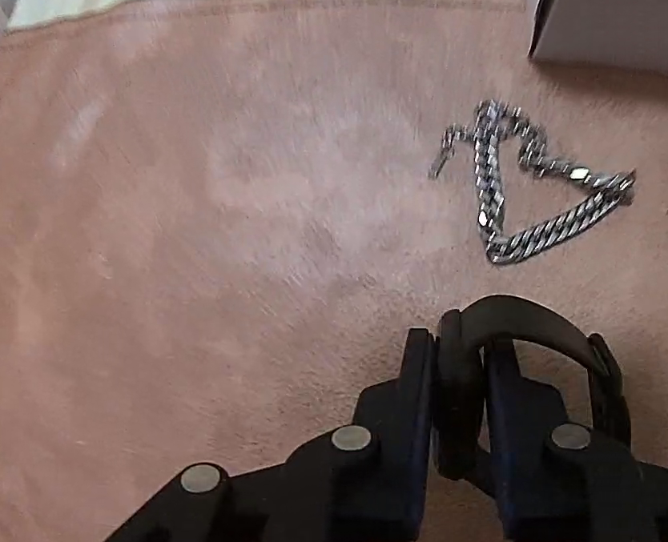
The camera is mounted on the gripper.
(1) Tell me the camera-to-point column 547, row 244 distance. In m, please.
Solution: approximately 0.17 m
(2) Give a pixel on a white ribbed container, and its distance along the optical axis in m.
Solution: no white ribbed container visible
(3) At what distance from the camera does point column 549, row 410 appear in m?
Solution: approximately 0.09 m
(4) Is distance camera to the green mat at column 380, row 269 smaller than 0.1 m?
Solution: not in view
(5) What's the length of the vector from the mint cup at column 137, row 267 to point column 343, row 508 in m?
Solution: mint cup not visible
